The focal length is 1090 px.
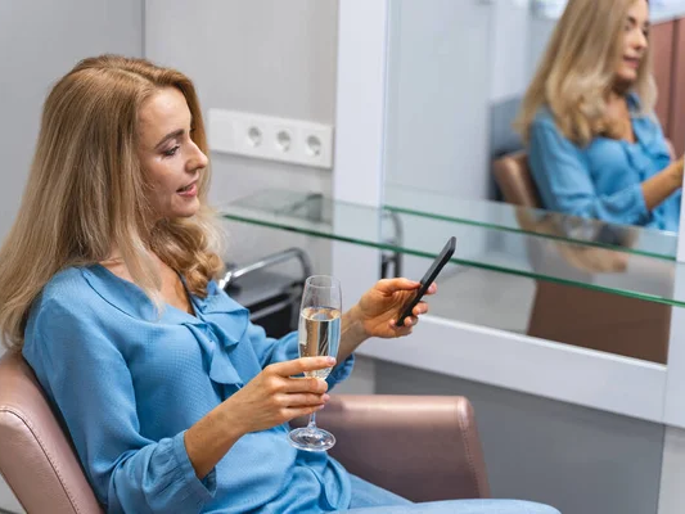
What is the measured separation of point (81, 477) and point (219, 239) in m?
0.60

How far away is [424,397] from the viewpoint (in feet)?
7.13

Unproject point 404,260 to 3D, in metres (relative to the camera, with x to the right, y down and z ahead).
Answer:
(0.16, 0.01, 2.81)

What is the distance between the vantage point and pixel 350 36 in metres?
2.62

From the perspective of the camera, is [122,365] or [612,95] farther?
[612,95]

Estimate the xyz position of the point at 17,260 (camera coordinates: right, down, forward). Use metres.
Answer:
(-0.55, 0.01, 1.82)

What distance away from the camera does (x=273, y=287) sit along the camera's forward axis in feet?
9.08

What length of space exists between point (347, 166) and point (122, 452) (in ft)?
3.82

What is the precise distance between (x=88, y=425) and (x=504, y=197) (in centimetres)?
134

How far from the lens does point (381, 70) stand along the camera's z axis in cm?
262

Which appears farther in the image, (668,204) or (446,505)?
(668,204)

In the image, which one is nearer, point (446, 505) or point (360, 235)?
point (446, 505)

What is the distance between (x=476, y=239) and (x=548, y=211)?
232mm

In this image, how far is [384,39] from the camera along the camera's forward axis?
2.60 metres

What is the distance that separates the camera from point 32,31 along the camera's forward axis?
8.45 feet

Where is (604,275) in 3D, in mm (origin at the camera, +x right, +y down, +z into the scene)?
(573, 41, 2381)

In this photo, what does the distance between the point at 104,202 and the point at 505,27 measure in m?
1.26

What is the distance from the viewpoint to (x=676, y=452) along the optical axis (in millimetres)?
2489

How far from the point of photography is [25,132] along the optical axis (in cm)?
264

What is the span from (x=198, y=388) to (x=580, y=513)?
1.25 meters

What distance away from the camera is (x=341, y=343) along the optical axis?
2088mm
